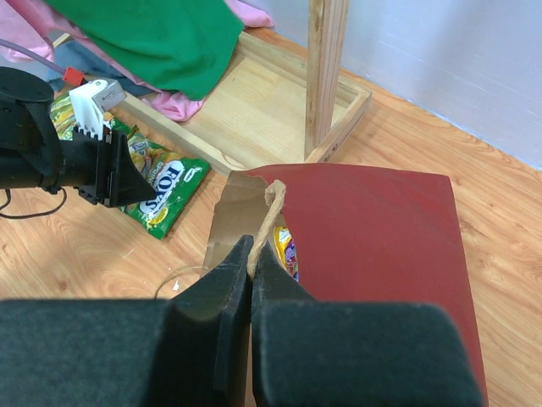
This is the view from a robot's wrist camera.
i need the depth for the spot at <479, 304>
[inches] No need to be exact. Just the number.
17
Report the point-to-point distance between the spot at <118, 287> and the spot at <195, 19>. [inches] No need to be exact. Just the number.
18
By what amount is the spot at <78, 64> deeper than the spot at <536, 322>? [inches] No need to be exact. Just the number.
7
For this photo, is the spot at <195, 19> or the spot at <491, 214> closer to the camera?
spot at <491, 214>
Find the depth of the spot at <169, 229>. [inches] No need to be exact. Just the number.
20
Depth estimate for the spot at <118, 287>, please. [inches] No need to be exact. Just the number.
19
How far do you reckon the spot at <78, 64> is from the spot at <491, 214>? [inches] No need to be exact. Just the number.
29
